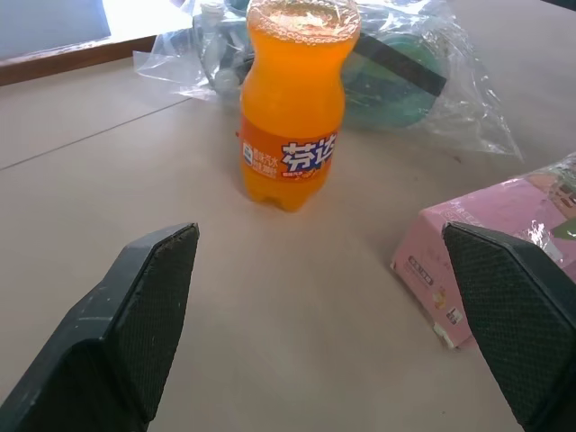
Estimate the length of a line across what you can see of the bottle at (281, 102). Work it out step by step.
Physical size ≈ 5.7 cm
Edge pixels: (241, 99), (344, 107)
Size in pixels = sqrt((344 - 241)^2 + (107 - 99)^2) = 103 px
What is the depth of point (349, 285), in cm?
18.6
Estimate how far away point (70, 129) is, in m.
0.24
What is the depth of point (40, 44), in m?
0.28
